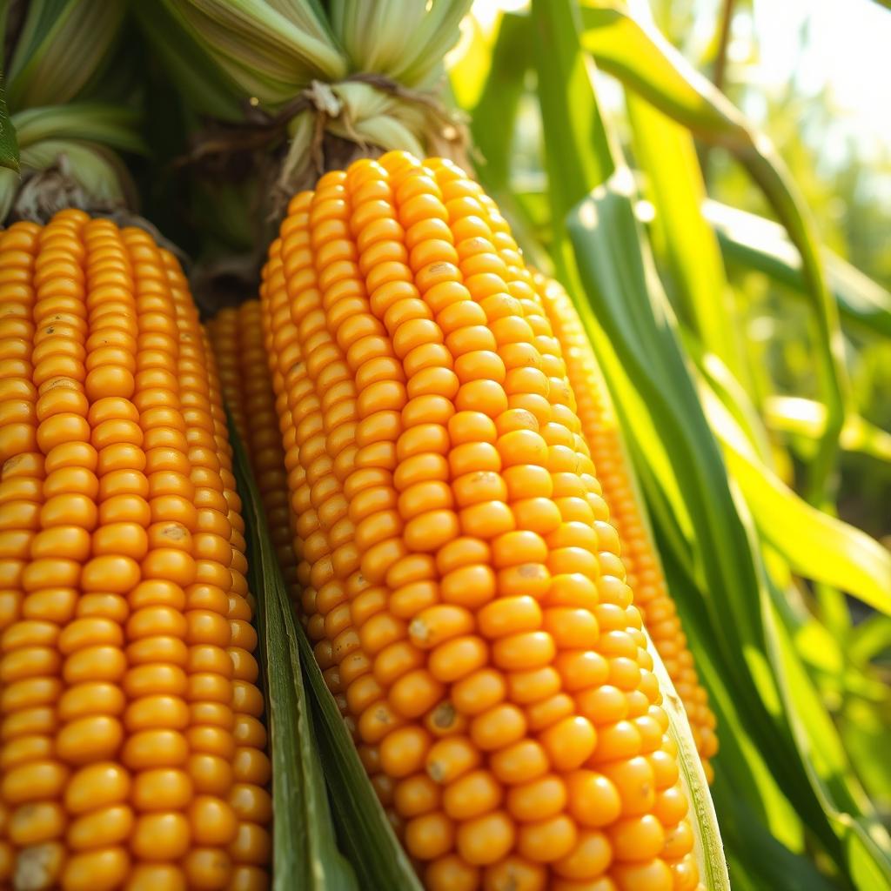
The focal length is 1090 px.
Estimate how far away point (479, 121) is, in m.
0.37
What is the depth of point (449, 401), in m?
0.23
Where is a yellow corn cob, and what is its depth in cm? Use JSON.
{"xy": [629, 514], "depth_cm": 28.5}
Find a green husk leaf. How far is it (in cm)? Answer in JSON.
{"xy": [80, 124], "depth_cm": 28.8}
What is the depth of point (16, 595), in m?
0.21
